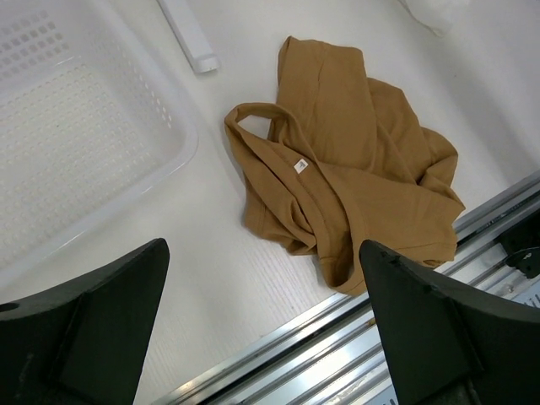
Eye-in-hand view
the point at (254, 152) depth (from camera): 40 cm.
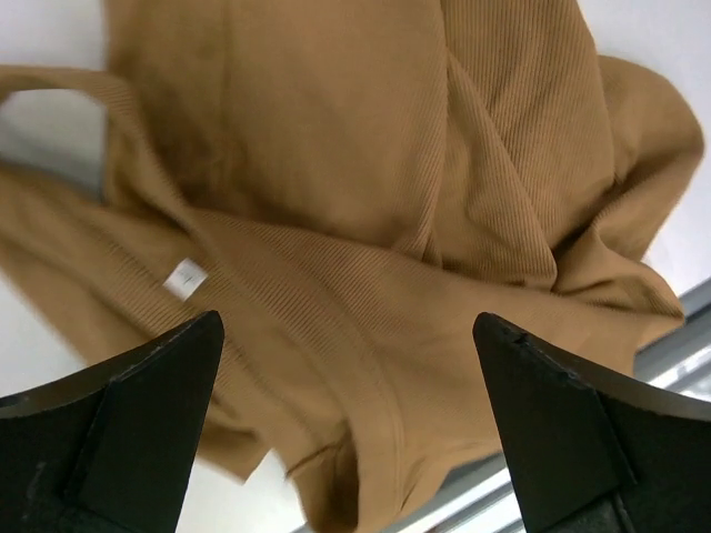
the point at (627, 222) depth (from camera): 19 cm.
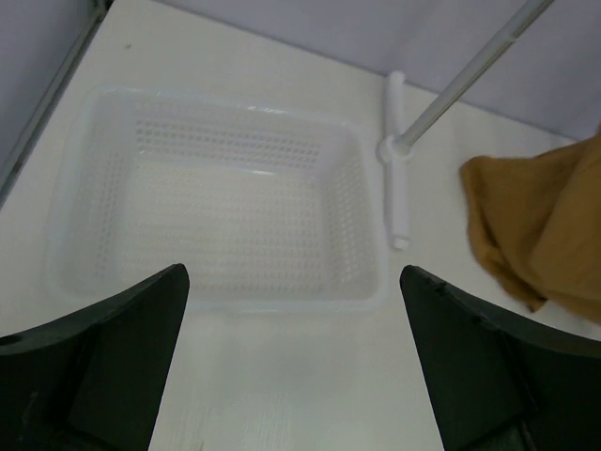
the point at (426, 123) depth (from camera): 55 cm.
